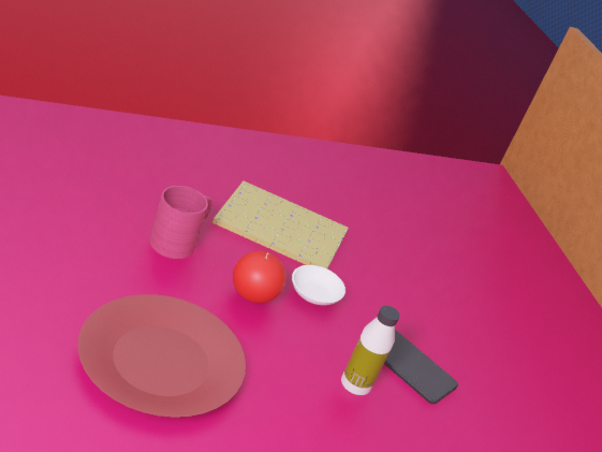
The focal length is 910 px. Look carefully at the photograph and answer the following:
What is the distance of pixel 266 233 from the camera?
5.188 ft

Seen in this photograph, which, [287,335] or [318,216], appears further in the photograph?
[318,216]

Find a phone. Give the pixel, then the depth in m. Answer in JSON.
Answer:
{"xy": [419, 370], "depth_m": 1.415}

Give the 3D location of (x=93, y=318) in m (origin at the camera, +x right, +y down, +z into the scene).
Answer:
(-0.290, 0.129, 1.282)

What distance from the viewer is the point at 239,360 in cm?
130.2

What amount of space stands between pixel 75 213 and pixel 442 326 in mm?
638

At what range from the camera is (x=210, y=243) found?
1.530m

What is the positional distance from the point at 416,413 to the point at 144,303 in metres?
0.436

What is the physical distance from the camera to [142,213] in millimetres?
1539

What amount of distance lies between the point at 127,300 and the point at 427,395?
0.472 metres

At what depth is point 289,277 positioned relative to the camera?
151.9 centimetres

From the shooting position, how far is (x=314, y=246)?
62.75 inches

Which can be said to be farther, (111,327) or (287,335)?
(287,335)

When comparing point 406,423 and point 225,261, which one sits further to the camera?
point 225,261

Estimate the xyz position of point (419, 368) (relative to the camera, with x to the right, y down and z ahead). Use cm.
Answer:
(18.5, 22.4, 142.0)

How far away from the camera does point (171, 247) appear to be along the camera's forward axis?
4.772 feet

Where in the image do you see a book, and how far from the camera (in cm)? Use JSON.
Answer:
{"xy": [281, 226], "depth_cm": 161.3}

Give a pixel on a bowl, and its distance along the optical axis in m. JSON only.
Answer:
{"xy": [318, 285], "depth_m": 1.520}

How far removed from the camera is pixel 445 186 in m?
1.932

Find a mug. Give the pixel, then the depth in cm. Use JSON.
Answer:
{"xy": [178, 226], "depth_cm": 143.0}

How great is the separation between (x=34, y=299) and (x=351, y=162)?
0.794 meters
